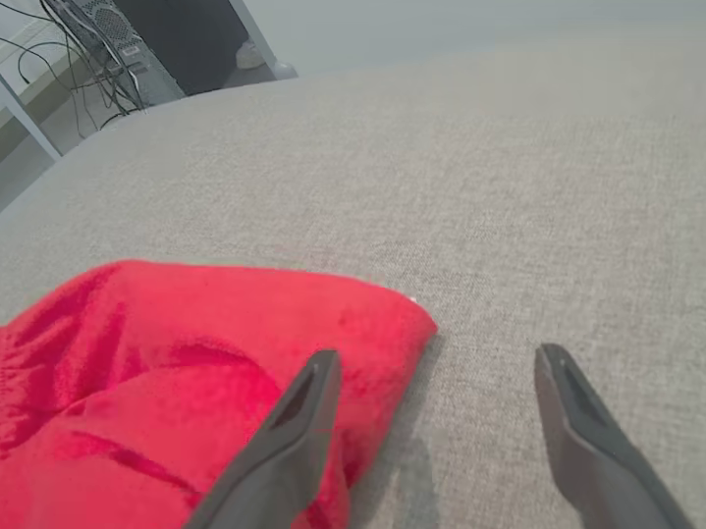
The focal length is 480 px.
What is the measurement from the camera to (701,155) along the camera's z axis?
0.159 metres

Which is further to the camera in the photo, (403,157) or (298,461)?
(403,157)

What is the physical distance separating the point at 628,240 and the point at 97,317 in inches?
6.74

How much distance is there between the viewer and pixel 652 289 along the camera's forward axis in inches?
5.19

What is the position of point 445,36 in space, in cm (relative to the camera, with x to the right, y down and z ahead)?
(11.5, -27.9, 61.3)

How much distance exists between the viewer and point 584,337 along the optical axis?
132 millimetres

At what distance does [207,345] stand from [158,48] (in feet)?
4.486

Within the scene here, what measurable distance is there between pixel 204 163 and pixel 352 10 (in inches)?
16.25

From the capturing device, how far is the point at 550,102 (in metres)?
0.222

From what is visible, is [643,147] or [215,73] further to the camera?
[215,73]

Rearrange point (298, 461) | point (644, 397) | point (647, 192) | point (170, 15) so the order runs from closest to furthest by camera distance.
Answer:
1. point (298, 461)
2. point (644, 397)
3. point (647, 192)
4. point (170, 15)

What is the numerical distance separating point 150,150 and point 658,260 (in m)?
0.380

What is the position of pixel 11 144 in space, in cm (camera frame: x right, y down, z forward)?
(-114.3, -39.7, 185.5)

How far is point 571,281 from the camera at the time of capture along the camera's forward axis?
147mm

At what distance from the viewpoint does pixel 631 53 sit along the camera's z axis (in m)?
0.223

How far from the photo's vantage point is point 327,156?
0.277 metres

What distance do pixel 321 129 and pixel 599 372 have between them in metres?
0.229

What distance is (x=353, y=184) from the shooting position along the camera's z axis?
0.800 ft

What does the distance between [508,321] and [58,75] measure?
215.0cm

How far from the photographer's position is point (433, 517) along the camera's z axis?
0.120 metres

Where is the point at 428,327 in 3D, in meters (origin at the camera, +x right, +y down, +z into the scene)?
(0.024, 0.020, 0.152)

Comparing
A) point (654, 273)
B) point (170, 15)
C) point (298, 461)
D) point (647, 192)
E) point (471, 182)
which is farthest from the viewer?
point (170, 15)

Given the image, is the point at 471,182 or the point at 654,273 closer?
the point at 654,273
